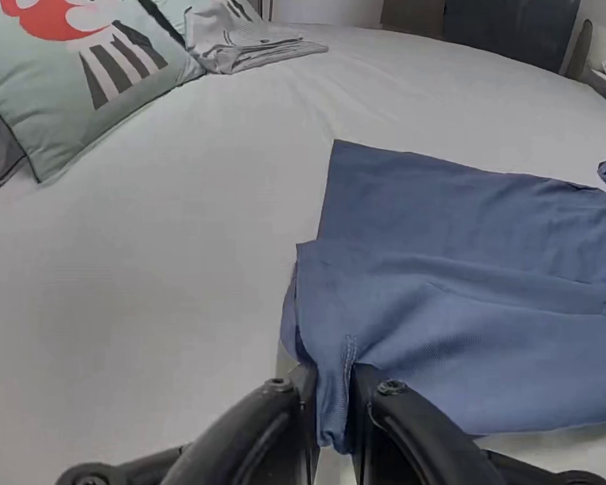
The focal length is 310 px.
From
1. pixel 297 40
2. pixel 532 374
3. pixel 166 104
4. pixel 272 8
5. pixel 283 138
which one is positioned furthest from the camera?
pixel 272 8

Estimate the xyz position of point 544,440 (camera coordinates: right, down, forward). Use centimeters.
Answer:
(14.7, 12.8, 13.2)

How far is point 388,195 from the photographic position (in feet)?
0.95

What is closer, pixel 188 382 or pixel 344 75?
pixel 188 382

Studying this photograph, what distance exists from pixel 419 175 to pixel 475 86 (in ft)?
1.60

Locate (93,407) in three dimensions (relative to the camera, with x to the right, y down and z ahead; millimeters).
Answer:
(-147, 111, 168)

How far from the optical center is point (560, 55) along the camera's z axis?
1.89 metres

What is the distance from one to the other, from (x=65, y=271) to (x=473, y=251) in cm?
36.4

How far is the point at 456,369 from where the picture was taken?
0.512 ft

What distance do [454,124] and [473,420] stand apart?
43.9cm

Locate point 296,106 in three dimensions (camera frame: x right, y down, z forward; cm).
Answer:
(-1.4, -21.1, 46.1)

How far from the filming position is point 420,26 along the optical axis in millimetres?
1521

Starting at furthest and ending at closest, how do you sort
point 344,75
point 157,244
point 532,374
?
point 344,75, point 157,244, point 532,374

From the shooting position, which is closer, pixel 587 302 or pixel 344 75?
pixel 587 302

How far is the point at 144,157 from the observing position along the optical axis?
369 mm

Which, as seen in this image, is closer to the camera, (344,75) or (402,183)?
(402,183)

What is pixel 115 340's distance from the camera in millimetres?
205

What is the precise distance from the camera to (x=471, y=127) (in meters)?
0.44

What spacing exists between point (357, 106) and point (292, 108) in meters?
0.10

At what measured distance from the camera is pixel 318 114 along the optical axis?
1.449 feet

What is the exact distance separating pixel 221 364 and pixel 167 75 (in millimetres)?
523

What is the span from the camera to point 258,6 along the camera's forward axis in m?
2.09

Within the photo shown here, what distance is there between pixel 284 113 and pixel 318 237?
0.26 meters
